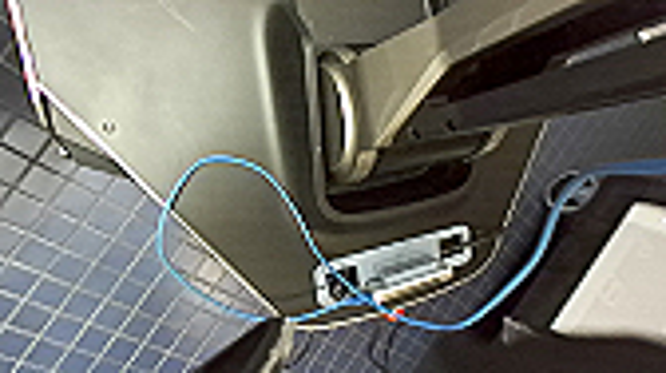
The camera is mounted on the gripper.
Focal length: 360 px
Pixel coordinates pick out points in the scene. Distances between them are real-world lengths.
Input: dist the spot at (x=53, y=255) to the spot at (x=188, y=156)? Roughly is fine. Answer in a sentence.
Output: The vector from the spot at (x=53, y=255) to the spot at (x=188, y=156) has a length of 44 cm.
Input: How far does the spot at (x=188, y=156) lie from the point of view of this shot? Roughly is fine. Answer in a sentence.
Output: The distance between the lens and the spot at (x=188, y=156) is 33 cm.
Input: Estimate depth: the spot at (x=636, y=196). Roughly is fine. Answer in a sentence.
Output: Measured from the camera, the spot at (x=636, y=196) is 82 cm away.
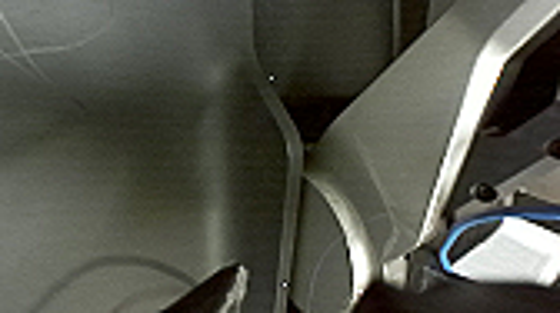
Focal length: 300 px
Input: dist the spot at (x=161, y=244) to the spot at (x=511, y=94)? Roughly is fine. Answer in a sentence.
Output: The vector from the spot at (x=161, y=244) to the spot at (x=511, y=94) has a length of 19 cm.
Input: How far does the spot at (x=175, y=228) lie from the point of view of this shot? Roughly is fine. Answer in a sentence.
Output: The distance between the lens and the spot at (x=175, y=228) is 18 cm.
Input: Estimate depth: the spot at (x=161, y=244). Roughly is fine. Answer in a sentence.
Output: Measured from the camera, the spot at (x=161, y=244) is 18 cm away.
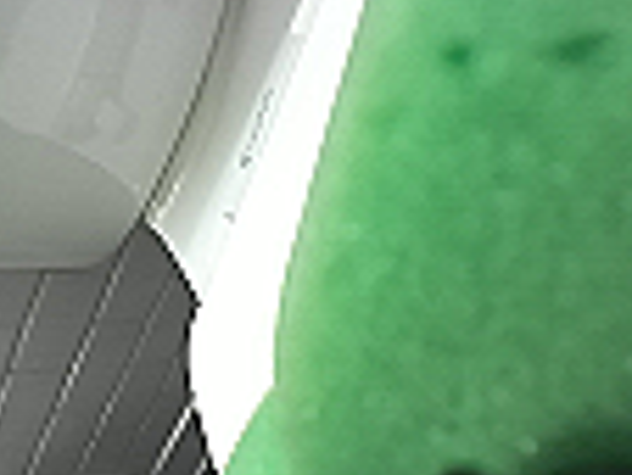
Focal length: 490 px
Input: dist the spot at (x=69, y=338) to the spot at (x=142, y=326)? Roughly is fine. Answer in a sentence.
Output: The vector from the spot at (x=69, y=338) to the spot at (x=142, y=326) has a length of 10 cm.
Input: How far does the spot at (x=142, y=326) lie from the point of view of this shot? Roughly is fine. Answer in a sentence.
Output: The distance between the lens and the spot at (x=142, y=326) is 69 cm.
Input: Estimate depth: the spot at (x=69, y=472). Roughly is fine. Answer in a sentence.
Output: Measured from the camera, the spot at (x=69, y=472) is 76 cm away.
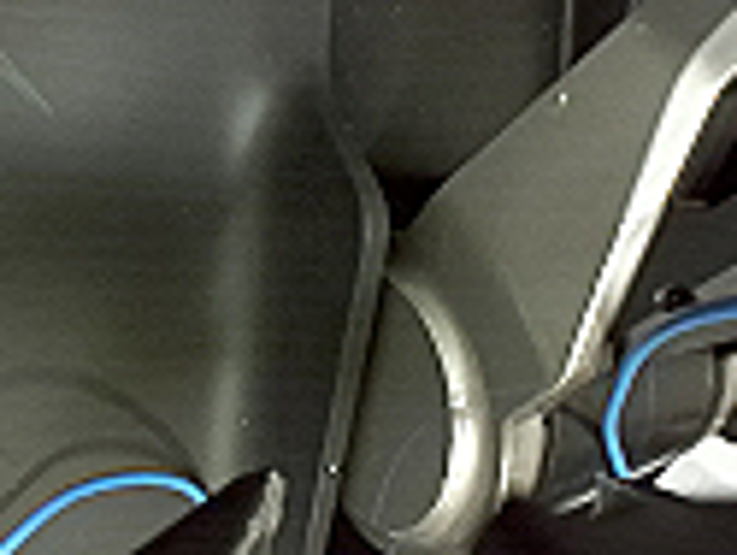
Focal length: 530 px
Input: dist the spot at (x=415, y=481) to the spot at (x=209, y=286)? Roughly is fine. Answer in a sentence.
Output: The vector from the spot at (x=415, y=481) to the spot at (x=209, y=286) has a length of 10 cm.
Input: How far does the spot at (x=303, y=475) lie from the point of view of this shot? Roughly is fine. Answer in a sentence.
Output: The distance between the lens and the spot at (x=303, y=475) is 20 cm.
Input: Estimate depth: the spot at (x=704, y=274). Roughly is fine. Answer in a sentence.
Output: Measured from the camera, the spot at (x=704, y=274) is 14 cm away.
